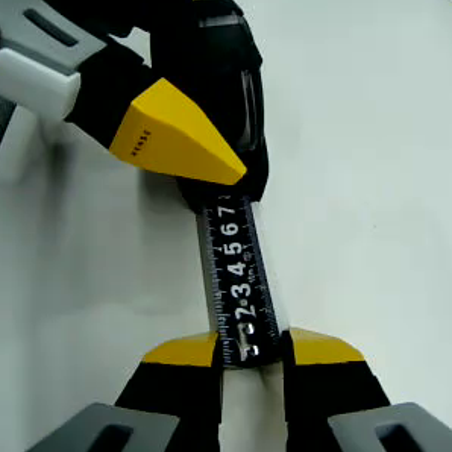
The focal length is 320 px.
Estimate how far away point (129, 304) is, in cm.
13.6
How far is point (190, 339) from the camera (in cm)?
9.8
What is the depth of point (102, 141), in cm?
10.7
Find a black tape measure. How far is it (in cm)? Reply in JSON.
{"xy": [249, 332], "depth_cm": 11.4}
